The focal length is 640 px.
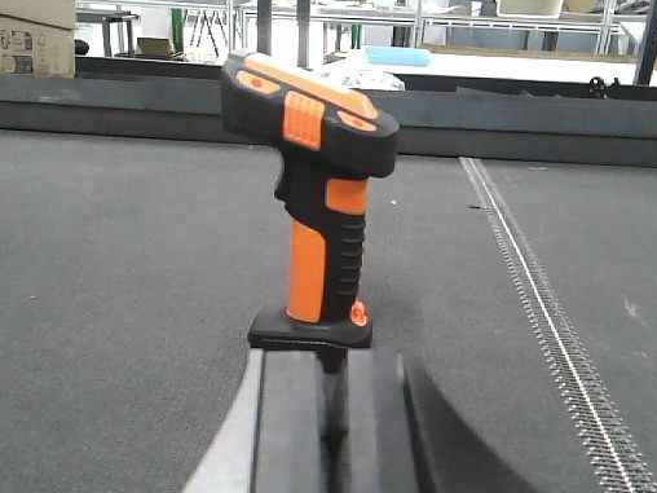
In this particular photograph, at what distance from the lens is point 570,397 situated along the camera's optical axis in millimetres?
393

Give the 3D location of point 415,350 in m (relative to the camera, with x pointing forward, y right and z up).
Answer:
(0.436, 0.059, -0.070)

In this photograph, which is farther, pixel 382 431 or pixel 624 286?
pixel 624 286

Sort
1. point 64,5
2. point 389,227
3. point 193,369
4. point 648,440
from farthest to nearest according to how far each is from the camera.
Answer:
1. point 64,5
2. point 389,227
3. point 193,369
4. point 648,440

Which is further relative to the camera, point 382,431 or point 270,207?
point 270,207

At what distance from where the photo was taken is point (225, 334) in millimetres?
442

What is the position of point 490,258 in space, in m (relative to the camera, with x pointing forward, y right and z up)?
(0.581, 0.147, -0.011)

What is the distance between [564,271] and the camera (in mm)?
561

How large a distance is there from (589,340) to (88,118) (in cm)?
74.8

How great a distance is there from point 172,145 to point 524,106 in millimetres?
488

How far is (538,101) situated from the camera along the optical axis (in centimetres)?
87.4

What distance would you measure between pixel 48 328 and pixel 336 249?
210mm

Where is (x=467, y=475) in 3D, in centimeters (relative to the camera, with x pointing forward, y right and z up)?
(8.3, 1.8, -2.9)

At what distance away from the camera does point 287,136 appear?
0.346m

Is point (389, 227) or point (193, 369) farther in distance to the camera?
point (389, 227)

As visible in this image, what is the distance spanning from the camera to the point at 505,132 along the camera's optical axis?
88.1cm

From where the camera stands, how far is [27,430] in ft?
1.137

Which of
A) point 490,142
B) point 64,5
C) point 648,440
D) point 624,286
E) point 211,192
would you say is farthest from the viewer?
point 64,5

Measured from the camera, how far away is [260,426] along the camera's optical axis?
96mm

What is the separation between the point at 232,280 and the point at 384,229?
0.597 ft

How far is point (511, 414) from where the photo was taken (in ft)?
1.238

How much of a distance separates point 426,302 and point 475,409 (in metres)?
0.131

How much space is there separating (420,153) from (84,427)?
2.136 feet
